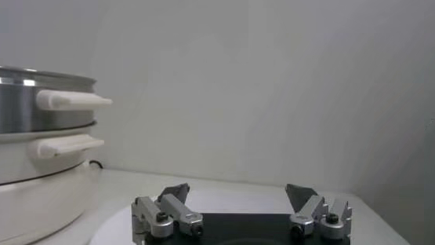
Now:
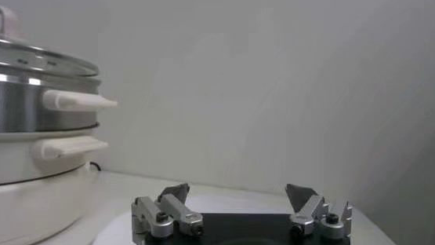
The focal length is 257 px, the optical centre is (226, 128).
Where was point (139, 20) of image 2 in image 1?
[135, 17]
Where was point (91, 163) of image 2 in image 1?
[91, 161]
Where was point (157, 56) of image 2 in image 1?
[154, 54]
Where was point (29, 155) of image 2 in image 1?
[26, 155]
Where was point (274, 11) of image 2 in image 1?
[270, 4]
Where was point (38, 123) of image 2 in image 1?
[34, 123]
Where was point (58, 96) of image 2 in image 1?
[51, 96]
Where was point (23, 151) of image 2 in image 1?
[19, 152]
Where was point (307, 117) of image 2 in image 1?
[305, 110]
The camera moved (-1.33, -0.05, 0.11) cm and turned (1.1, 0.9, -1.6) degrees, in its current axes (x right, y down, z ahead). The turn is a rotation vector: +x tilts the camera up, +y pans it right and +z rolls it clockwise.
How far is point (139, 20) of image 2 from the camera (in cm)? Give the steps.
In image 1: (135, 17)
Lens distortion: small
Corrected for the turn = (135, 17) rotated by (-1.1, -0.9, 1.6) degrees = (134, 20)
Shift in x = 134 − 139 = -5 px, too small to triangulate
Depth by eye ≈ 63.3 cm
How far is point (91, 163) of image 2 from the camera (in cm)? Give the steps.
In image 1: (91, 161)
Lens distortion: small
Corrected for the turn = (91, 161) rotated by (-1.1, -0.9, 1.6) degrees = (85, 162)
Shift in x = 85 − 91 = -6 px, too small to triangulate
Depth by eye ≈ 66.0 cm
